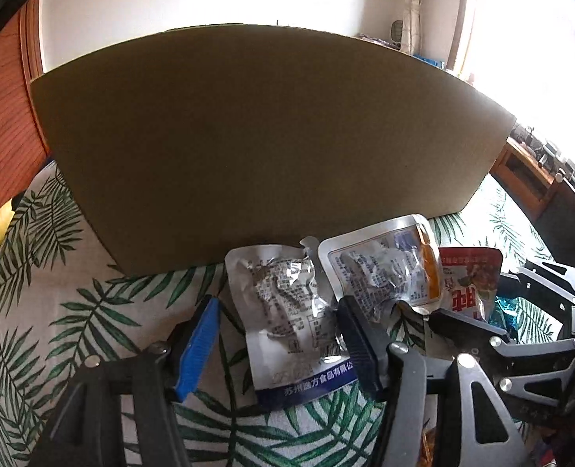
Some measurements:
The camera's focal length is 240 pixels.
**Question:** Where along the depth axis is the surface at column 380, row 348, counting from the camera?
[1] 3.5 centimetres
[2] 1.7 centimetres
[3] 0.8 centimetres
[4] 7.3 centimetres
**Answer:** 4

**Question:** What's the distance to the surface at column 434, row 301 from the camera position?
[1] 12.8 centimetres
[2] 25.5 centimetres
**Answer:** 1

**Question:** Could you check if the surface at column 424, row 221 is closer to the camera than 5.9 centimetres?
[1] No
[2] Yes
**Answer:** 1

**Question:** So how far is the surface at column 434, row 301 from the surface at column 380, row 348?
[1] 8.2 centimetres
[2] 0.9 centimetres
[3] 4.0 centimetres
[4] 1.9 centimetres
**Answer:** 1

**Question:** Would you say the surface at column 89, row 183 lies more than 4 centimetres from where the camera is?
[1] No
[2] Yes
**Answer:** 2

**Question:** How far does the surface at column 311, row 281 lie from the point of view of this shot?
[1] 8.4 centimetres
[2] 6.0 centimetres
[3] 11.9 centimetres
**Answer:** 3

